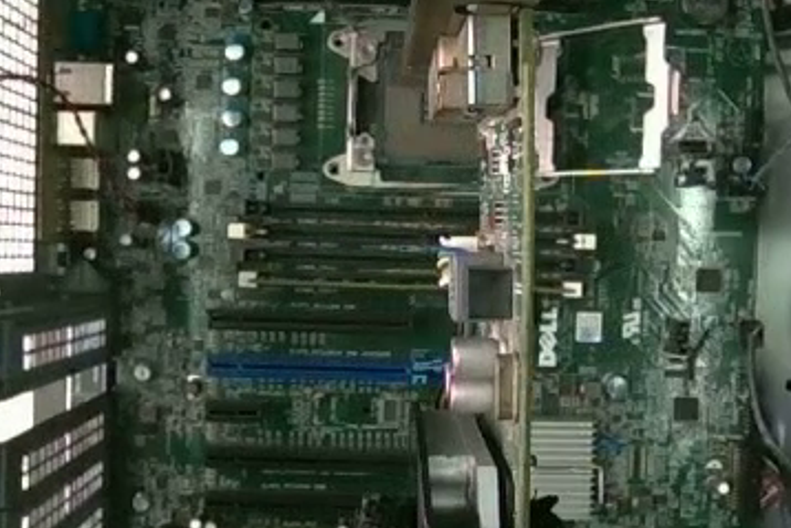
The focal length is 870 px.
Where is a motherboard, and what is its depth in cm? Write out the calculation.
Pixel: (270, 204)
Edge pixels: (85, 256), (754, 256)
Size in pixels = 754 - 85 = 669 px
True size: about 29.6 cm
Depth = focal length * true size / size in pixels = 870 * 29.6 / 669 = 38.5 cm
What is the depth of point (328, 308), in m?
0.385
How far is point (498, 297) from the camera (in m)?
0.143
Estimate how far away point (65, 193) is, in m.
0.368
